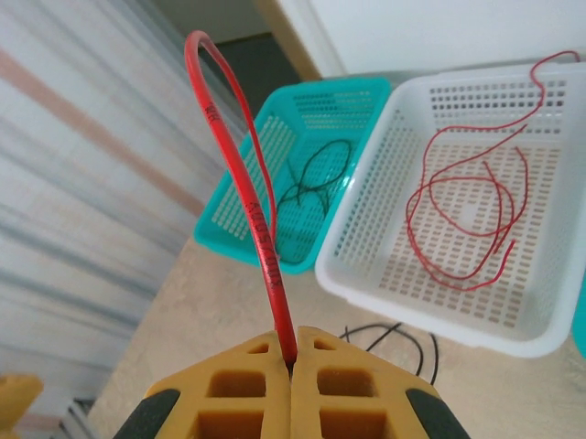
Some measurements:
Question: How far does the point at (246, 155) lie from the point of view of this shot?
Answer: Roughly 67.8 centimeters.

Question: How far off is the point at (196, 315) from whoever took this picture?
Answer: Roughly 67.5 centimeters.

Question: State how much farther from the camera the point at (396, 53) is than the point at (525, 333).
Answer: Roughly 23.8 centimeters.

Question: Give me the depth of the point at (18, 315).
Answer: I'd estimate 64.0 centimeters.

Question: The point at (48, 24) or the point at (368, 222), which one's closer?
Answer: The point at (368, 222) is closest.

